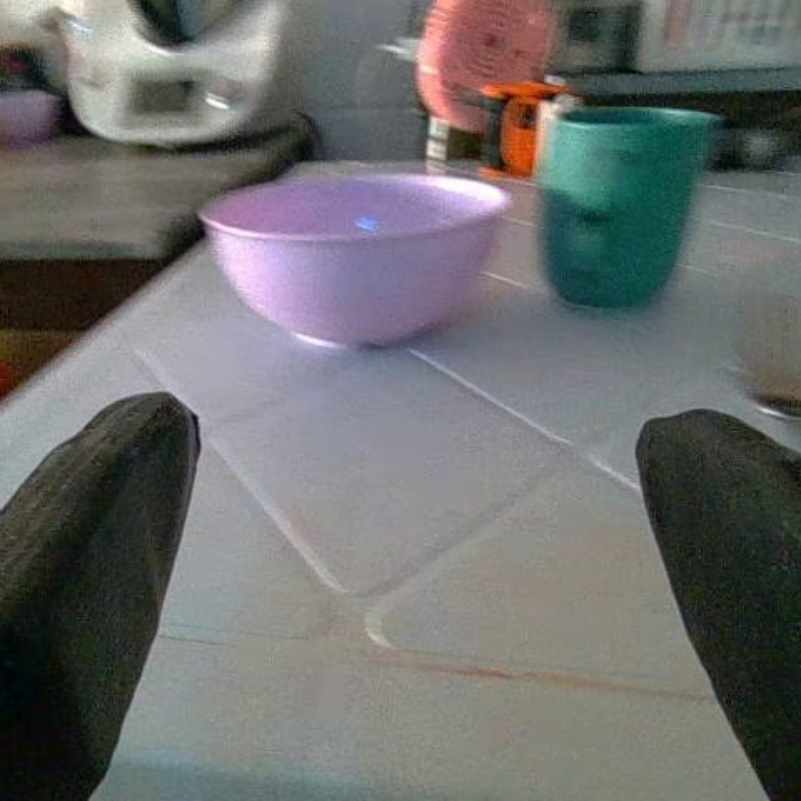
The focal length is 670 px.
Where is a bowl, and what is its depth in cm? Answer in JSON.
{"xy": [349, 259], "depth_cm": 26.0}
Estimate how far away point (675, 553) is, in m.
0.091
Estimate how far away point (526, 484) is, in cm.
21.9
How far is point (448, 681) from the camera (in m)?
0.153
